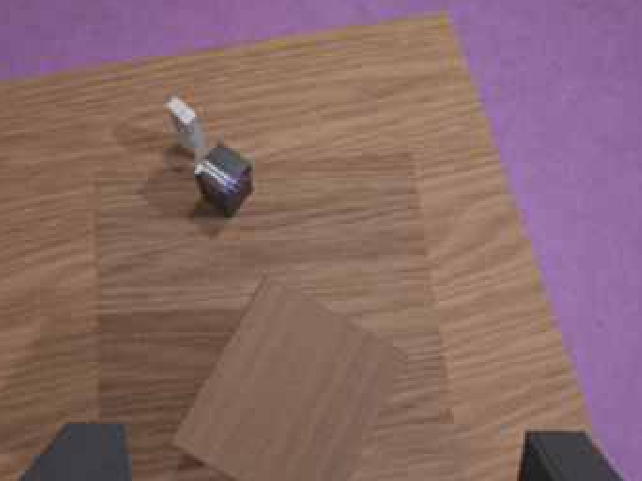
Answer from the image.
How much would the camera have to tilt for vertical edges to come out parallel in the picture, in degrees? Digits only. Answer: 75
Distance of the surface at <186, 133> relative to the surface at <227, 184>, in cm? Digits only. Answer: 6
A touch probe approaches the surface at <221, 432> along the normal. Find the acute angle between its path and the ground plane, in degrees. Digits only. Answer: 90
